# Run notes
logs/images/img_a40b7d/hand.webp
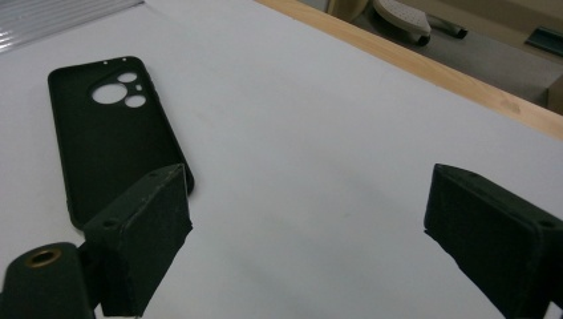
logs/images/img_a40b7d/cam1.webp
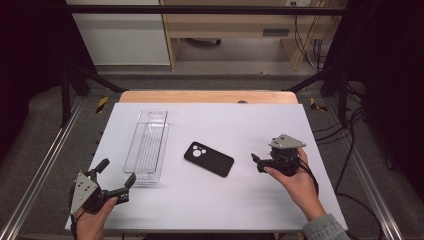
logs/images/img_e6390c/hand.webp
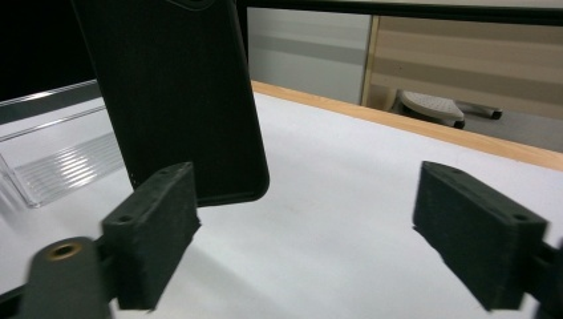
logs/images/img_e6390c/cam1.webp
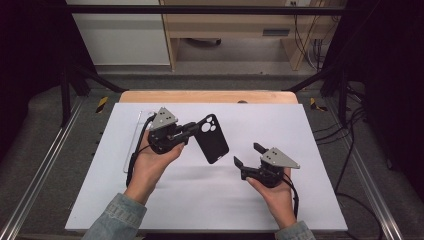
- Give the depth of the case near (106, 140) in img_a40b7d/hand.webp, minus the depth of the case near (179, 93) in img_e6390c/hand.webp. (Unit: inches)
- 3.1 inches
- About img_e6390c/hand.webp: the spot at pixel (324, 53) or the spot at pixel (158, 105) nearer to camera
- The spot at pixel (158, 105)
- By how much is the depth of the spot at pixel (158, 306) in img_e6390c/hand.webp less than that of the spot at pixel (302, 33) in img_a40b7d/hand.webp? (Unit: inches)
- 7.1 inches
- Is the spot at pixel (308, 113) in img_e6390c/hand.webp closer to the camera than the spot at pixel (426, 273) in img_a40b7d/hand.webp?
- No
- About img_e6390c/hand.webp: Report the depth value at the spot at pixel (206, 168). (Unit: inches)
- 6.2 inches
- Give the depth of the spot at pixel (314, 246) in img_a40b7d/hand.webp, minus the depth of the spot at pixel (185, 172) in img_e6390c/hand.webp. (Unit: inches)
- 4.0 inches
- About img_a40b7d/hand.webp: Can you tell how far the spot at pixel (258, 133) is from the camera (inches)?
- 9.9 inches
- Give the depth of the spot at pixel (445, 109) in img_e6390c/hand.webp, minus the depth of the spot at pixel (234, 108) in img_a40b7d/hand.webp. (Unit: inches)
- 55.4 inches
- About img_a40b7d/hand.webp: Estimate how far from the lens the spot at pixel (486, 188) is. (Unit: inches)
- 3.1 inches
